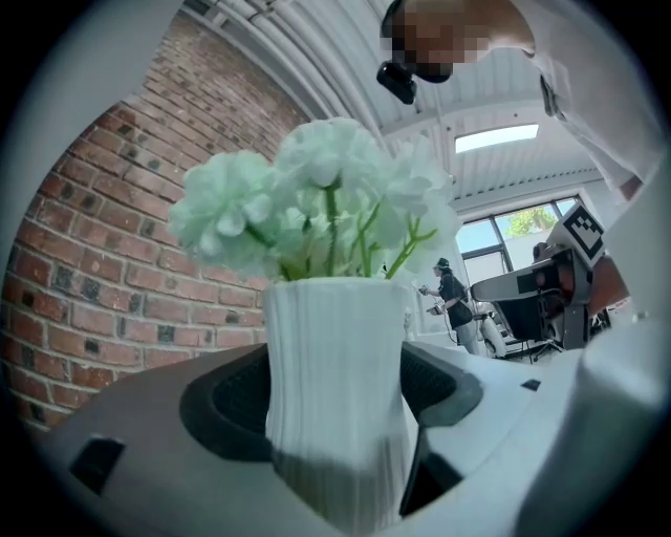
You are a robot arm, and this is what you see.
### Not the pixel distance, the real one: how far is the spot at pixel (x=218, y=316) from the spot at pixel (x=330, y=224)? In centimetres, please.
46.0 centimetres.

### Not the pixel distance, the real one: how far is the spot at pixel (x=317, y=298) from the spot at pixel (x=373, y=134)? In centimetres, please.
171.7 centimetres.

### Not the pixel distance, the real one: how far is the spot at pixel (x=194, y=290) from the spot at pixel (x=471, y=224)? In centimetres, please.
377.3 centimetres.

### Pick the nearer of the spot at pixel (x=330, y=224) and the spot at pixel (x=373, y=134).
The spot at pixel (x=330, y=224).

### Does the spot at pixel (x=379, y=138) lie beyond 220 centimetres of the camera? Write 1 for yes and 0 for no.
0

